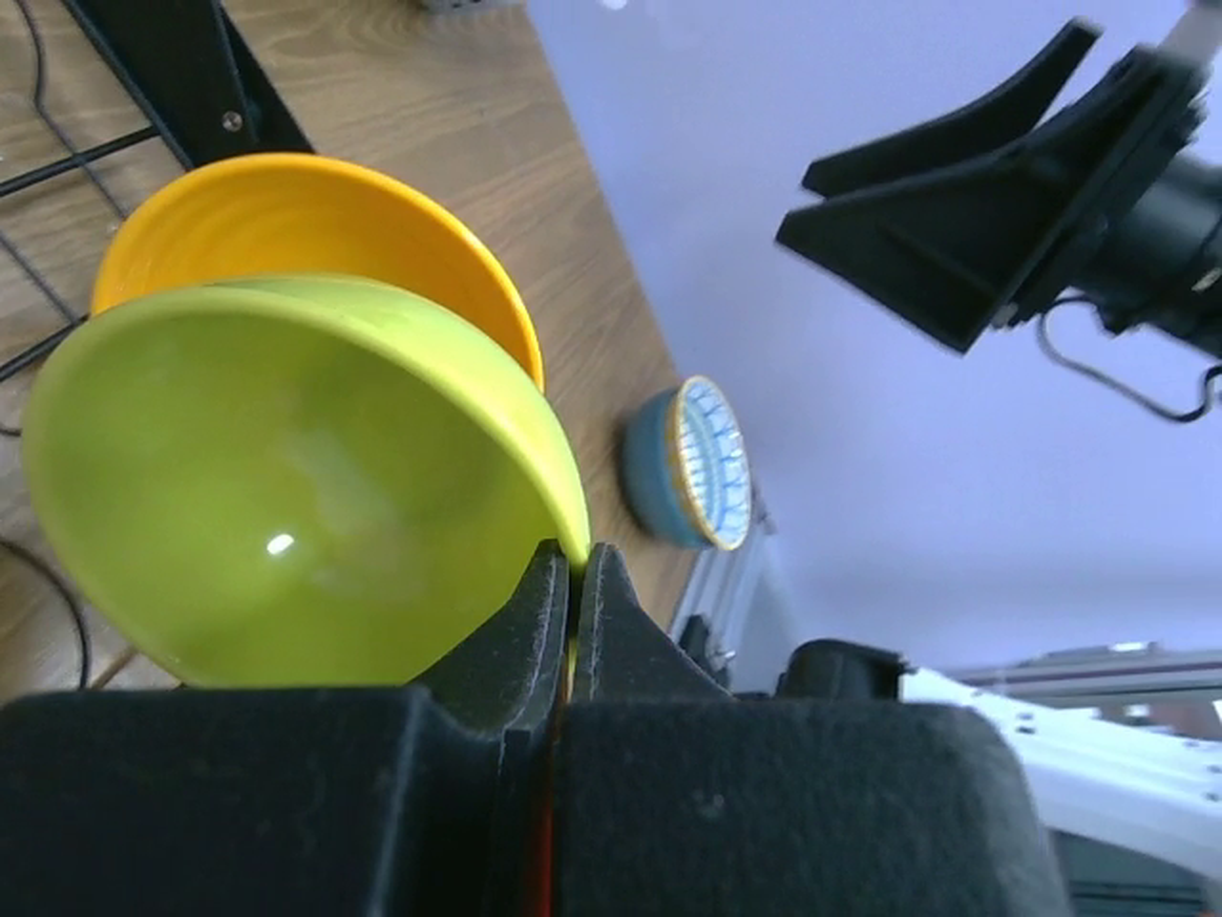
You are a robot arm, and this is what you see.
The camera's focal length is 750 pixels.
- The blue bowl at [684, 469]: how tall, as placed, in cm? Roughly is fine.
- 6 cm
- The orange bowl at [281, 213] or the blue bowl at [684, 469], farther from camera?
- the blue bowl
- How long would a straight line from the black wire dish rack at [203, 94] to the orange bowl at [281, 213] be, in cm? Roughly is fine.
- 5 cm
